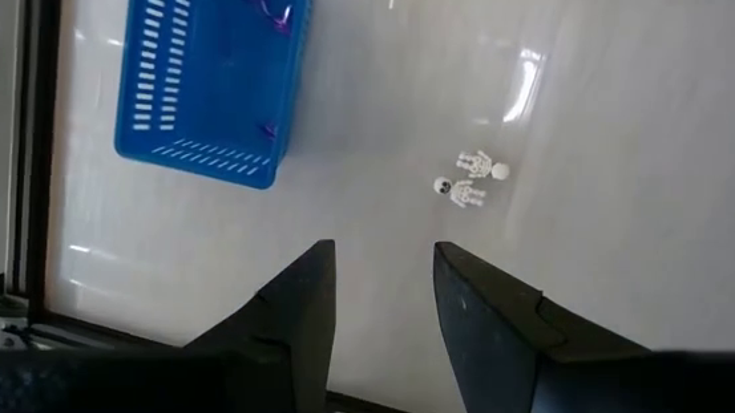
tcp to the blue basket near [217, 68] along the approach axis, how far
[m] Roughly 0.233 m
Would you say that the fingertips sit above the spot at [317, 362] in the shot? Yes
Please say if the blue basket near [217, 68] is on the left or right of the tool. Left
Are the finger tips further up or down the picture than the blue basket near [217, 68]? Down
